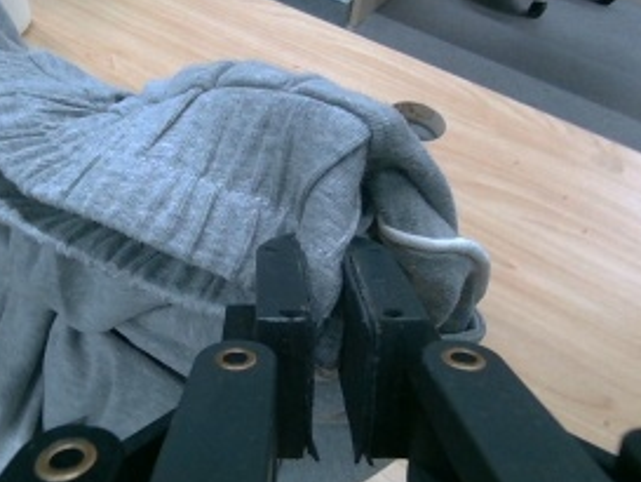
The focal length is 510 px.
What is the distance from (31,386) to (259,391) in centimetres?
23.5

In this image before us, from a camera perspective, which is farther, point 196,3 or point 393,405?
point 196,3

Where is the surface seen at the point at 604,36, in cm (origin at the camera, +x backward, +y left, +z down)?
(-180.5, -94.9, -68.8)

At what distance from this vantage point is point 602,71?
1664 mm

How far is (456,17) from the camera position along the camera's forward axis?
5.776 feet

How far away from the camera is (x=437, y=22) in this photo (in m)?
1.731

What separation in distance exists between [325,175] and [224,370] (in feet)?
0.183

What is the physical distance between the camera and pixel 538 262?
351mm

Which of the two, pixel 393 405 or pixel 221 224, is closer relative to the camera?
pixel 393 405

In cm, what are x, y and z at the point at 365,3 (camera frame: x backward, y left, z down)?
(-163.7, -13.7, -75.3)

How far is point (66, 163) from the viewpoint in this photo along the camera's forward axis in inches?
5.15

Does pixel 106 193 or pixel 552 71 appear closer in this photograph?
pixel 106 193

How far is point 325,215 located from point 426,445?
5.0cm

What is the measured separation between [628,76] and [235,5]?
1585 millimetres

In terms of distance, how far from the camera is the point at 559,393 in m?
0.293

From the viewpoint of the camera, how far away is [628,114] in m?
1.539

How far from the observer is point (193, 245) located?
0.376 feet

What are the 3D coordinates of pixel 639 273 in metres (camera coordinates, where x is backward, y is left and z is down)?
(-0.358, -0.211, 0.022)

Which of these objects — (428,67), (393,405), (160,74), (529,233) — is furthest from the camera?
(428,67)

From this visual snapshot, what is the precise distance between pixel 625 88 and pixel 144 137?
1823mm

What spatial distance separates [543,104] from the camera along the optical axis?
4.957 feet

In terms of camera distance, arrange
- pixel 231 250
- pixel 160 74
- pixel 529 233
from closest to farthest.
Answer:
pixel 231 250, pixel 529 233, pixel 160 74
